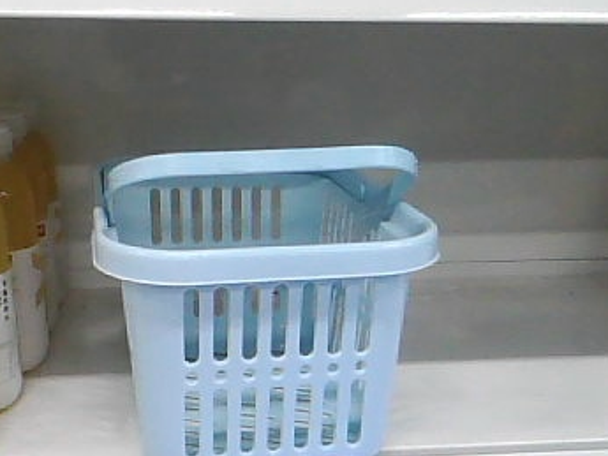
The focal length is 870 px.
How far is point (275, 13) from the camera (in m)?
0.443
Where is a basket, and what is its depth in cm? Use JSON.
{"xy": [263, 263], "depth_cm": 45.2}
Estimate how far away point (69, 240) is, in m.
0.831
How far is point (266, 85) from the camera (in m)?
0.801
